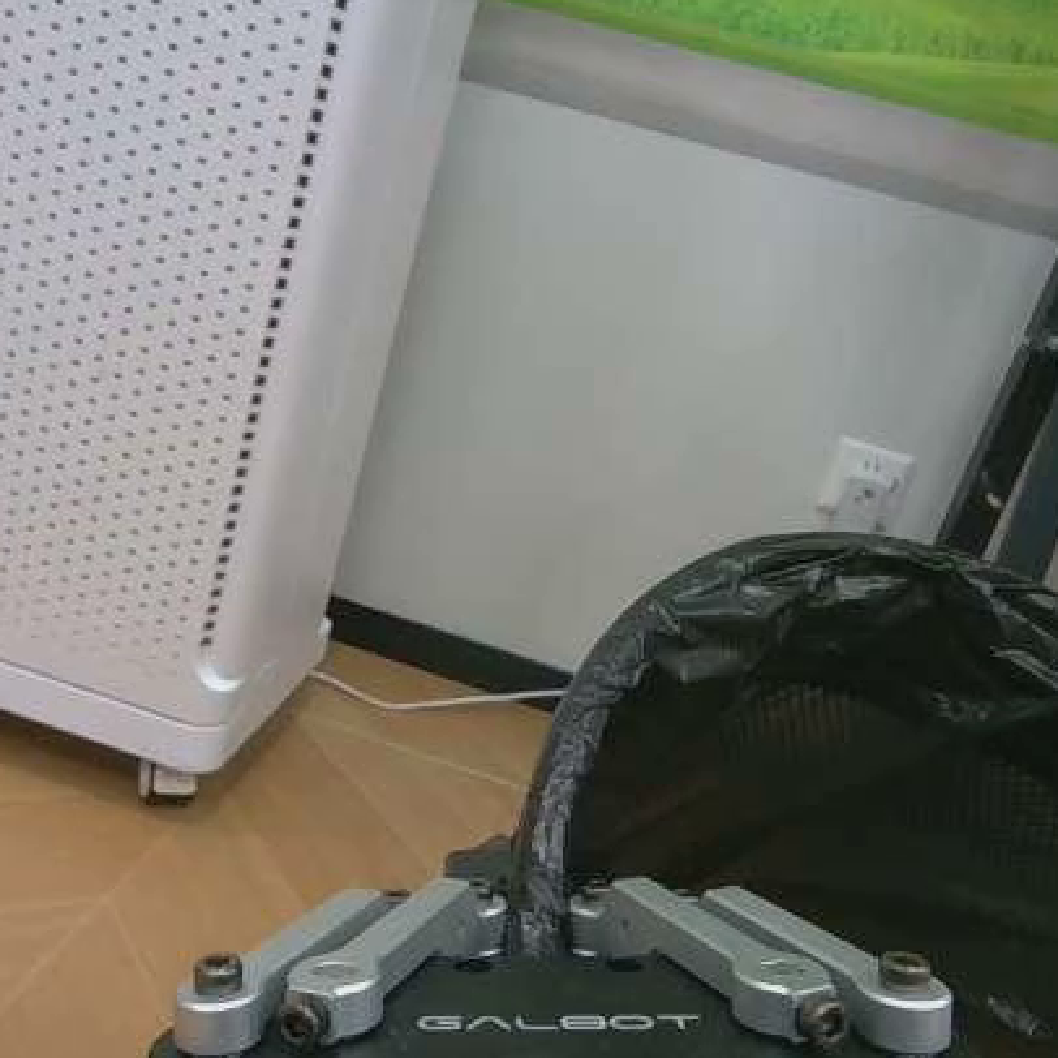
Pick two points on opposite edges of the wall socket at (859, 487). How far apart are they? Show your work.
Physical size ≈ 8.9 cm
Edge pixels: (826, 477), (901, 501)
Apparent size = √((901 - 826)² + (501 - 477)²) = 79 px
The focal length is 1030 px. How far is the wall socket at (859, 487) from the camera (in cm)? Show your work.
Distance = focal length · physical size / apparent size = 1030 · 8.9 / 79 = 116.0 cm
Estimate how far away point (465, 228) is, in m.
1.189
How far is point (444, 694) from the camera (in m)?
1.290
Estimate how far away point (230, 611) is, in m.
0.803
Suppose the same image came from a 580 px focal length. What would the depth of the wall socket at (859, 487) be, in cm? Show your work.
Distance = focal length · physical size / apparent size = 580 · 8.9 / 79 = 65.3 cm
